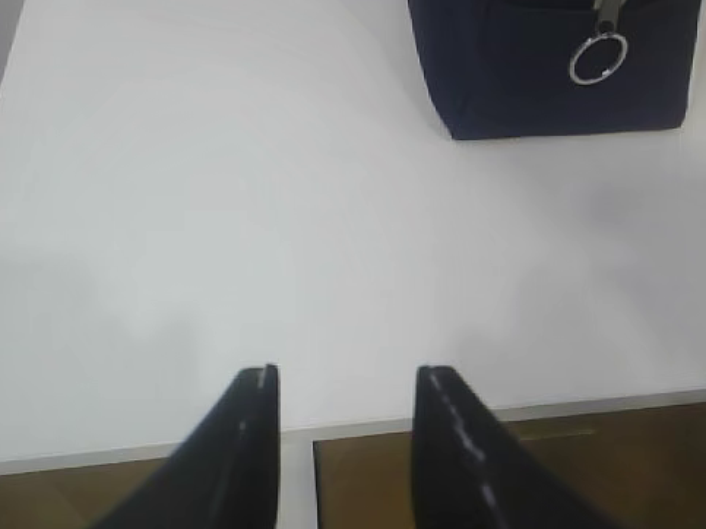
pixel 379,366 depth estimate: 35.7 cm.
depth at pixel 366,301: 37.7 cm.
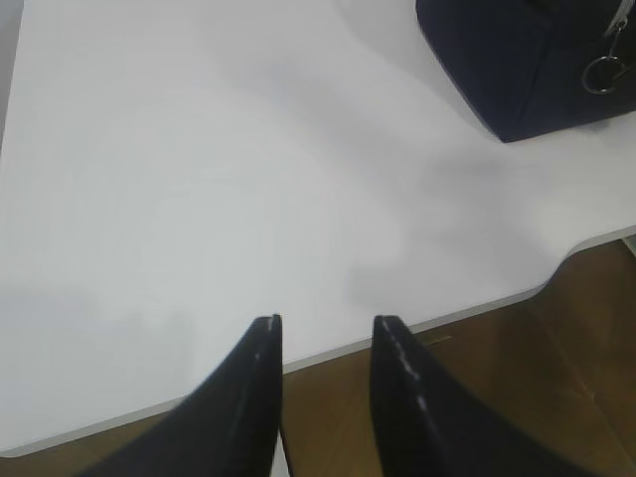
pixel 31,282 depth estimate: 40.5 cm.
depth at pixel 413,285: 38.7 cm.
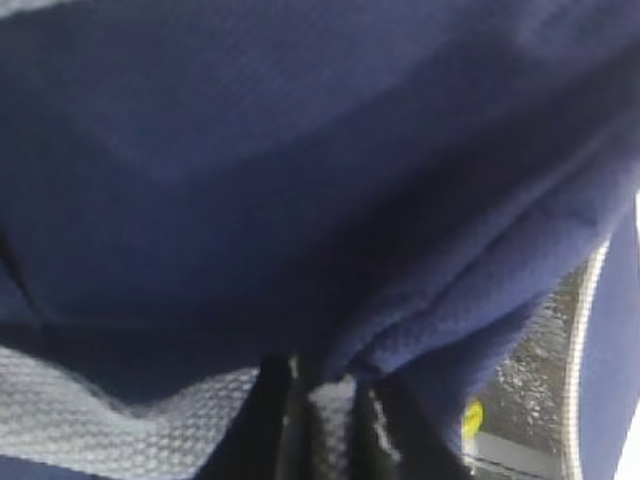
pixel 39,290 depth estimate: 12.3 cm.
depth at pixel 71,429: 12.4 cm.
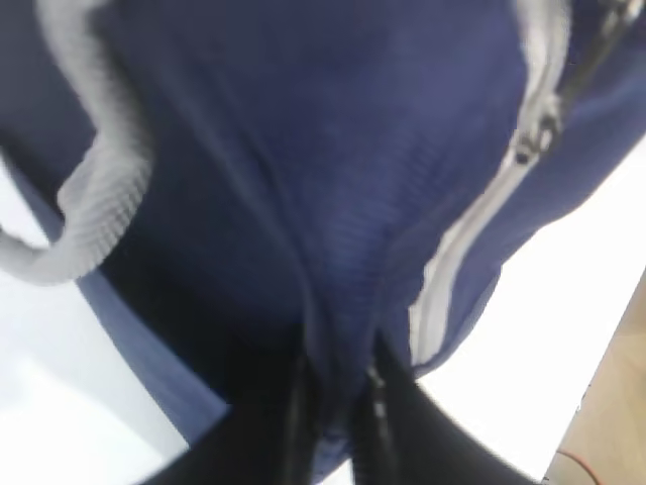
pixel 641,302 depth estimate: 138.0 cm.
depth at pixel 41,440: 23.5 cm.
